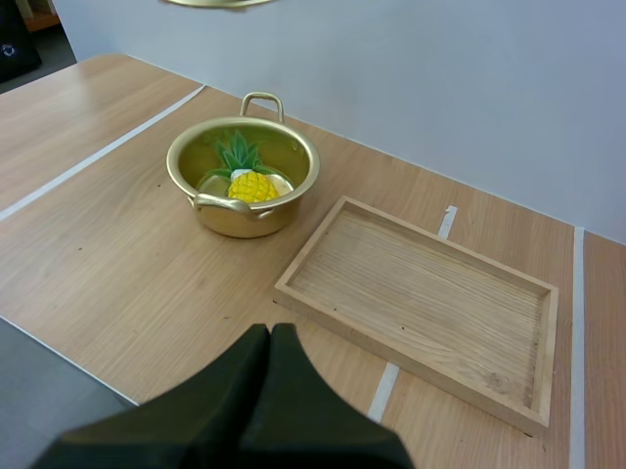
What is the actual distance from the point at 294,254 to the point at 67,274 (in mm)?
231

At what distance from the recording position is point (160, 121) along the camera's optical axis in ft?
1.85

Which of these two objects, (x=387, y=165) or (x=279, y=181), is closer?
(x=279, y=181)

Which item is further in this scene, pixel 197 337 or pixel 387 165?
pixel 387 165

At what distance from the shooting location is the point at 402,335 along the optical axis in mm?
363

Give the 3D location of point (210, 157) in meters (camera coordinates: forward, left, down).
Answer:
(0.470, 0.130, -0.100)

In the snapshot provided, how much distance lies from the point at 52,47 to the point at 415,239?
8.357 feet

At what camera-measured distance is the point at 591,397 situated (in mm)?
351

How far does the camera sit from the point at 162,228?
0.43 m

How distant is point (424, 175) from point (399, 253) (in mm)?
170

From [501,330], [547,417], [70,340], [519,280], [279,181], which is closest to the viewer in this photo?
[547,417]

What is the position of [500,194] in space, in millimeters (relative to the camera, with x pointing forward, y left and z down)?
(530, -259, -61)

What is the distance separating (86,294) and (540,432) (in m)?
0.43

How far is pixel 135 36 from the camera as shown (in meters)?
0.65

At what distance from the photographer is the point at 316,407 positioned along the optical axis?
0.07 meters

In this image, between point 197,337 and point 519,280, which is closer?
point 197,337

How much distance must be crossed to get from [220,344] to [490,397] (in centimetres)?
23.9

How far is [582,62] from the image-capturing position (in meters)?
0.39

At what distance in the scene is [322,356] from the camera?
350 millimetres

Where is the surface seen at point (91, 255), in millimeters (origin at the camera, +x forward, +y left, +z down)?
(395, 235, 18)

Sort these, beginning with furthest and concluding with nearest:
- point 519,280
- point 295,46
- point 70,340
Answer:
1. point 295,46
2. point 519,280
3. point 70,340

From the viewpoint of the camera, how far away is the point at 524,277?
16.05 inches

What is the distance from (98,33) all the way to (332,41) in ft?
1.54
